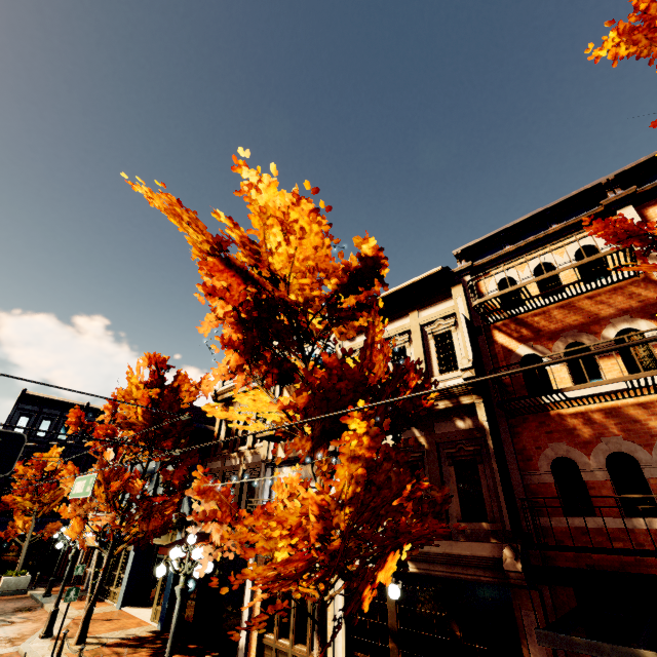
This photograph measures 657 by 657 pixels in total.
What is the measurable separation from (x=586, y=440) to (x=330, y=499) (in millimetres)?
5846

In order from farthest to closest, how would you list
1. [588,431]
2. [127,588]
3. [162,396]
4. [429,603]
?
1. [127,588]
2. [162,396]
3. [429,603]
4. [588,431]

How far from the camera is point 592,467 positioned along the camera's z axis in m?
6.76

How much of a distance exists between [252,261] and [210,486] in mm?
4468

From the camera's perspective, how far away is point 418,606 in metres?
7.88

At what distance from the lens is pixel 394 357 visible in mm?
11266

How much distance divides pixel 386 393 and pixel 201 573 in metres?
4.67

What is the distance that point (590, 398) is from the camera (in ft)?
23.8

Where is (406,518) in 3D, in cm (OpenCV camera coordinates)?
(165, 404, 698)

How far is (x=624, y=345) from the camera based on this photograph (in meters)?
1.83

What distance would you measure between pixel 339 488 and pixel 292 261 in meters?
4.05

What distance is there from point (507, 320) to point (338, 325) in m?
5.31

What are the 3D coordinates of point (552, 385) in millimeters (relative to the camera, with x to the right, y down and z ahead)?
(5353, 1360, 7840)

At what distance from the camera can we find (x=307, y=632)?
376 inches

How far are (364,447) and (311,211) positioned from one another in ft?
13.0

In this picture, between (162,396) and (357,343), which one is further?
(162,396)

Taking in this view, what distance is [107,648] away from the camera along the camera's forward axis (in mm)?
11805

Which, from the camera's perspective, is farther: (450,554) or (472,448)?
(472,448)

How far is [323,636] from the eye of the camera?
229 inches

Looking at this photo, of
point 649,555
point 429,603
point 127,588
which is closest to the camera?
point 649,555

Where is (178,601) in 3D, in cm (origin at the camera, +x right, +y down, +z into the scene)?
(-360, 653, 787)

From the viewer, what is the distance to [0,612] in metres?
16.2
